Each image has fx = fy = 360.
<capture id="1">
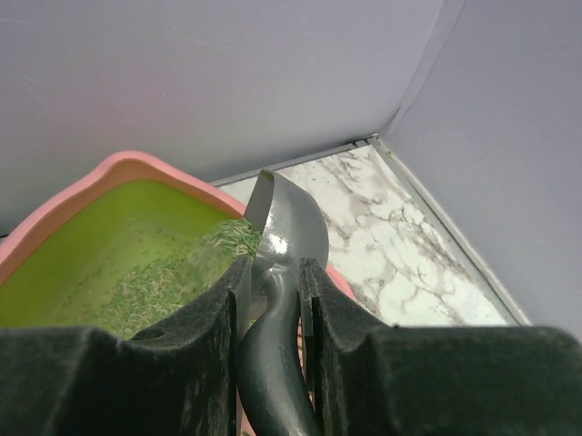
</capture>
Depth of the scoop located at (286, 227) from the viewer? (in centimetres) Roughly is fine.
approx. 17 cm
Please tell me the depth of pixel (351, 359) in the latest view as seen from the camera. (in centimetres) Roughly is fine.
approx. 4 cm
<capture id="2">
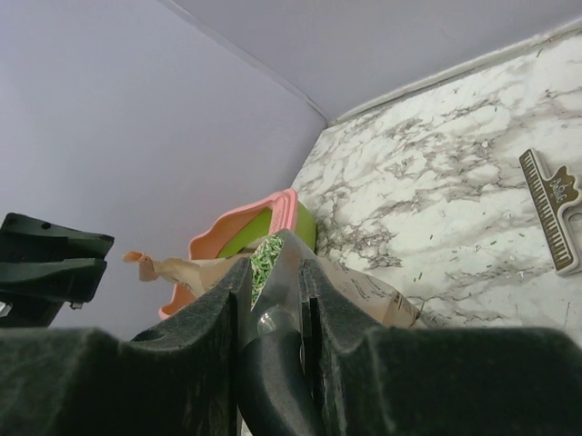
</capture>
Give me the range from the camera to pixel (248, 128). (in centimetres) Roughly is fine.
approx. 96 cm
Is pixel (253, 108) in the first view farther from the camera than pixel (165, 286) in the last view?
no
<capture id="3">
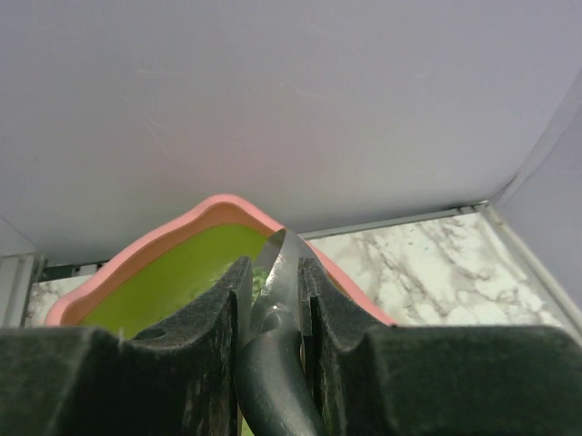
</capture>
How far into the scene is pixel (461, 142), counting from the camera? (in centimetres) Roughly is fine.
approx. 52 cm
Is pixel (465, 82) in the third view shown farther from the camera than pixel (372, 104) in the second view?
no
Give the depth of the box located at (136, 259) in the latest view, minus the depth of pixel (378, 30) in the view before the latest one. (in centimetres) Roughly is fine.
-26 cm
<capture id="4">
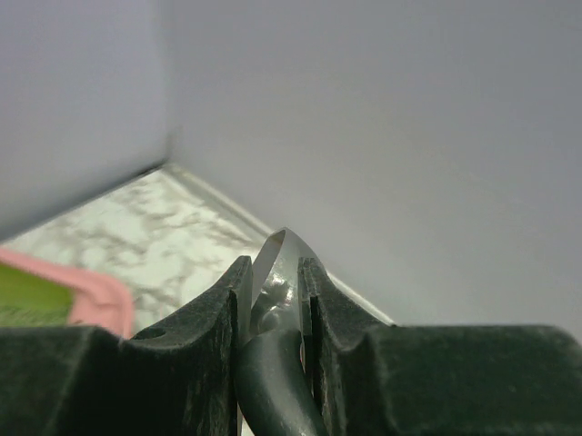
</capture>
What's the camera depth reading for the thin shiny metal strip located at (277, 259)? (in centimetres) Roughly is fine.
approx. 17 cm
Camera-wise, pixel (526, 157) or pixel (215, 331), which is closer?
pixel (215, 331)
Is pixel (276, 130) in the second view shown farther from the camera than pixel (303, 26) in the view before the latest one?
yes
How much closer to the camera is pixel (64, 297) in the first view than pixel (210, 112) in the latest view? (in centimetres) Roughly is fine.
23 cm
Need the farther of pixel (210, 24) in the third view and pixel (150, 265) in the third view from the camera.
pixel (150, 265) in the third view
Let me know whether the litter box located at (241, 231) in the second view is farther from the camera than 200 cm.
no
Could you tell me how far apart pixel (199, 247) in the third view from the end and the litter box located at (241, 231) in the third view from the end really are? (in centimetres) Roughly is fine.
approx. 11 cm
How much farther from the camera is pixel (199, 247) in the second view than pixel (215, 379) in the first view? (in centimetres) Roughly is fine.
79 cm
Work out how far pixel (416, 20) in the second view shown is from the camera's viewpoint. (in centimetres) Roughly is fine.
approx. 57 cm
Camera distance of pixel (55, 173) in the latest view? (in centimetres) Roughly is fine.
approx. 62 cm
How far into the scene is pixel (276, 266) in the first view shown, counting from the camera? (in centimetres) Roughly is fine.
approx. 15 cm
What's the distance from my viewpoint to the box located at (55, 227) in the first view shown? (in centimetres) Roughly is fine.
approx. 38 cm
